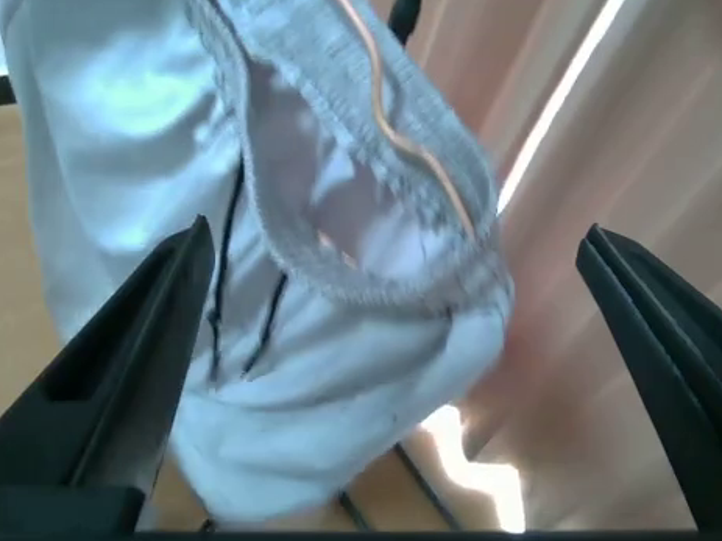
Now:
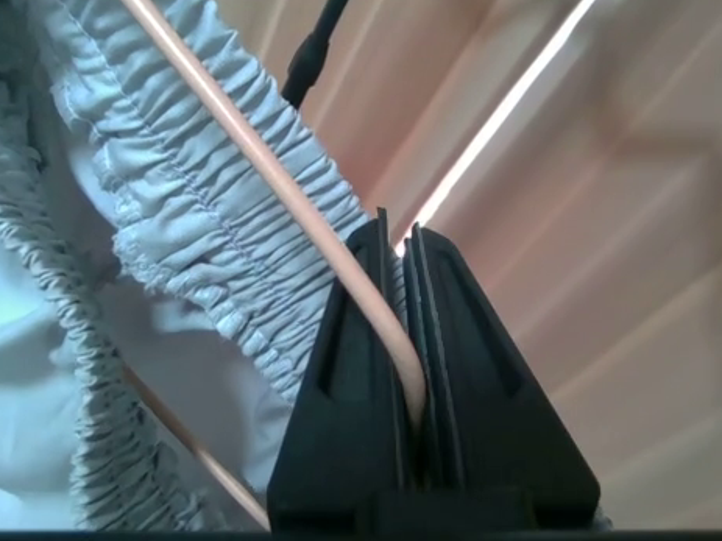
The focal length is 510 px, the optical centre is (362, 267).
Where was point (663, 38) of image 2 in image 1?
out of view
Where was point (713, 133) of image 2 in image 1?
out of view
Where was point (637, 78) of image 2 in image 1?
out of view
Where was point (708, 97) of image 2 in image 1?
out of view
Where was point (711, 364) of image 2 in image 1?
out of view
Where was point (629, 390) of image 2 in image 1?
out of view
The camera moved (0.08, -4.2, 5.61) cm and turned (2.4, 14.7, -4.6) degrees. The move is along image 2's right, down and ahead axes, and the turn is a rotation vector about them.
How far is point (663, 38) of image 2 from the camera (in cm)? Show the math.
In image 1: out of view, so can't triangulate
Estimated depth ≈ 40.6 cm
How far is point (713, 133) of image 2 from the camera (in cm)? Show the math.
In image 1: out of view, so can't triangulate
Estimated depth ≈ 41.2 cm
